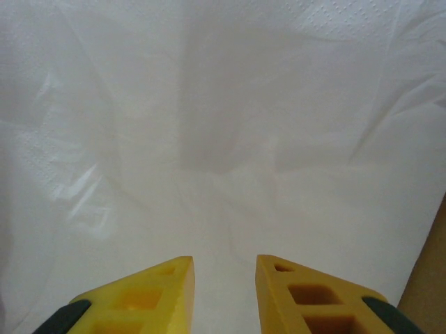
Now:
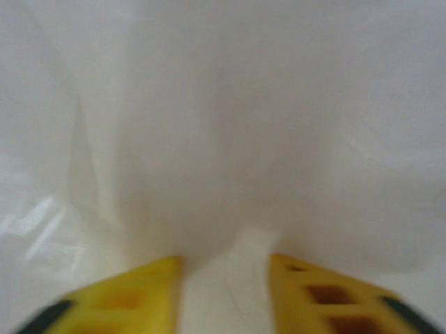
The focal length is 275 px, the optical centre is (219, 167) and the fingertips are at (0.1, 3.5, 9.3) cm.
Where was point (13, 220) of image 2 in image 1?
[64, 188]
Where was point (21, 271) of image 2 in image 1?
[66, 226]
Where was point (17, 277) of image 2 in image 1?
[63, 230]
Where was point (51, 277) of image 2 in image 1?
[86, 230]
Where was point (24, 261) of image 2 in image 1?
[68, 219]
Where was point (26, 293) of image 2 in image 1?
[68, 242]
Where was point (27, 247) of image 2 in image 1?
[71, 207]
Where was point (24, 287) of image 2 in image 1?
[67, 237]
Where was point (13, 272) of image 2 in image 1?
[60, 226]
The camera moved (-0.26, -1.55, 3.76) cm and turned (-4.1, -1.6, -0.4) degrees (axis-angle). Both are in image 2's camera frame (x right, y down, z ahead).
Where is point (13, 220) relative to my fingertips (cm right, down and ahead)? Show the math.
Same point in image 1: (64, 188)
Lens distortion: small
Without the rotation = (64, 188) rotated by (4.1, 1.6, 0.4) degrees = (74, 167)
Shift in x = 74 - 13 = 61 px
Pixels from centre = 74 - 219 = -145 px
Depth = (focal length * move right - pixels from centre * move ahead) / shift = (275 * (-0.26) - (-145) * 3.76) / 61 = (-71.5 - (-545.2)) / 61 = 473.7 / 61 = 7.8 cm
Right of the camera = (x - centre x) * depth / focal length = (13 - 219) * 7.8 / 275 = -5.8 cm
Down from the camera = (y - centre y) * depth / focal length = (220 - 167) * 7.8 / 275 = 1.5 cm
From the fingertips = (right, down, depth) - fingertips = (-5.8, 1.5, 7.8) - (0.1, 3.5, 9.3) = (-5.9, -2.0, -1.5) cm
Between the fingers? no
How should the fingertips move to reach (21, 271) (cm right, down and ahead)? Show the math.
Same point in image 1: (66, 226)
Lens distortion: small
Without the rotation = (66, 226) rotated by (4.1, 1.6, 0.4) degrees = (77, 204)
Shift in y = 204 - 271 = -67 px
Pixels from centre = 204 - 167 = 37 px
Depth = (focal length * move down - pixels from centre * move ahead) / shift = (275 * (-1.55) - 37 * 3.76) / (-67) = (-426.25 - 139.12) / (-67) = -565.37 / (-67) = 8.4 cm
Right of the camera = (x - centre x) * depth / focal length = (21 - 219) * 8.4 / 275 = -6.0 cm
Down from the camera = (y - centre y) * depth / focal length = (271 - 167) * 8.4 / 275 = 3.2 cm
From the fingertips = (right, down, depth) - fingertips = (-6.0, 3.2, 8.4) - (0.1, 3.5, 9.3) = (-6.1, -0.3, -0.9) cm
Between the fingers? no
